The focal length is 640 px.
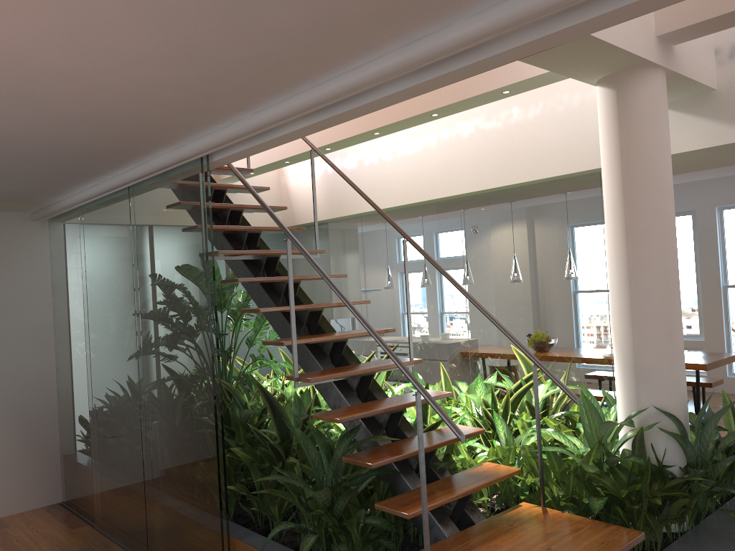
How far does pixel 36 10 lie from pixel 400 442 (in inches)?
88.7

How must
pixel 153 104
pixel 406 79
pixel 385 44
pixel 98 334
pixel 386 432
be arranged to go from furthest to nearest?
pixel 98 334
pixel 386 432
pixel 153 104
pixel 406 79
pixel 385 44

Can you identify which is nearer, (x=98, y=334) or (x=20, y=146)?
(x=20, y=146)

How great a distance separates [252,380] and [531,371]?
76.8 inches

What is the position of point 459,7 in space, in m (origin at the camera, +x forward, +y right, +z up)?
(1.74, 0.25, 0.73)

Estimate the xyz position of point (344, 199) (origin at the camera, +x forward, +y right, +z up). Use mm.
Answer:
(5953, -218, 715)

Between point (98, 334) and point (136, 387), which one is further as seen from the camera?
point (98, 334)

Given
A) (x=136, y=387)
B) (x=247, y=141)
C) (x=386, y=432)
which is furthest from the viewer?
(x=136, y=387)

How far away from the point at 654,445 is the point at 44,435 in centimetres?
448

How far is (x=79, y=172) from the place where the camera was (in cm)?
365

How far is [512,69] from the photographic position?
3635 mm

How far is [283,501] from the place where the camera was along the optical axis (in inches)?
128

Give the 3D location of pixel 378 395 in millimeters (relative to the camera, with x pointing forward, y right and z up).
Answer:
(3296, 58, -623)

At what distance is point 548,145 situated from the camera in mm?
4335

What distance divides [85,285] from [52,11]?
3.18 m

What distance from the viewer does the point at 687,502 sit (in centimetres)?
273

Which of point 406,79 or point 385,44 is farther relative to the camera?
point 406,79

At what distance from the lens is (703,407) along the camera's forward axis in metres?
3.08

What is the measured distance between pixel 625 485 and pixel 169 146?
2668 millimetres

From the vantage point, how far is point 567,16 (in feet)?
5.67

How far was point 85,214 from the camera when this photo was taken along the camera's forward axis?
443cm

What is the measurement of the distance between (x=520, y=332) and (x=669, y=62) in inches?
86.7

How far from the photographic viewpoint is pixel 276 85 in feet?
7.57
